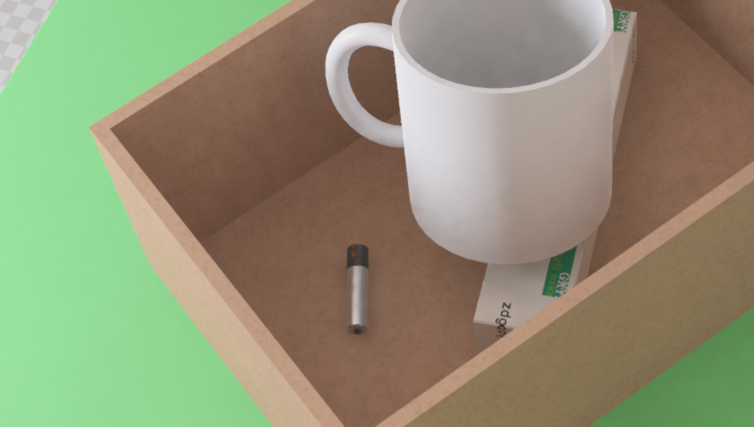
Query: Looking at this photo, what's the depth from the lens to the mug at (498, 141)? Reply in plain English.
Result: The distance from the camera to the mug at (498, 141) is 70.5 centimeters.
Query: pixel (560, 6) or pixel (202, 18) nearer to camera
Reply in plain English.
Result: Checking pixel (560, 6) against pixel (202, 18), the one with less depth is pixel (560, 6).
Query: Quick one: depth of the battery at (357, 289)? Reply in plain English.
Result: From where the picture was taken, the battery at (357, 289) is about 81.4 centimeters away.
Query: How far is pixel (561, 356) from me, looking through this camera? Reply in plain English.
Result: Pixel (561, 356) lies at roughly 70.3 centimeters from the camera.
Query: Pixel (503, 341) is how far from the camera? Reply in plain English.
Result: Pixel (503, 341) has a depth from the camera of 67.1 centimeters.
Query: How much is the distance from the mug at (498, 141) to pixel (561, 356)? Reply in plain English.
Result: The straight-line distance between the mug at (498, 141) and pixel (561, 356) is 9.1 centimeters.
